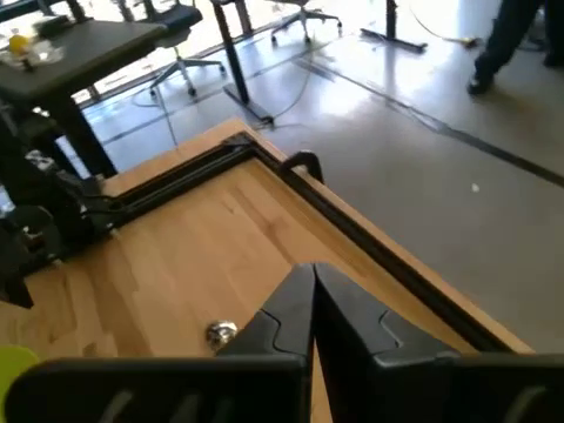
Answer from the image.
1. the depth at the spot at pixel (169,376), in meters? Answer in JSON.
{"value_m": 0.04}
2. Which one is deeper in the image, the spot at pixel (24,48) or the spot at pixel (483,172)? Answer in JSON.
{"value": "spot at pixel (483,172)"}
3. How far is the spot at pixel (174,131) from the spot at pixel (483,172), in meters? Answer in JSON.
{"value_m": 2.07}
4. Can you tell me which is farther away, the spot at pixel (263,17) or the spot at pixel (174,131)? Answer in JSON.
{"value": "spot at pixel (263,17)"}
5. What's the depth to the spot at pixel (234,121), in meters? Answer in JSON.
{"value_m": 0.92}
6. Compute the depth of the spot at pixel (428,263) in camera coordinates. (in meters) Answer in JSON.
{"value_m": 1.57}
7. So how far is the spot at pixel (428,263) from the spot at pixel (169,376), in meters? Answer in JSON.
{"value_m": 1.66}
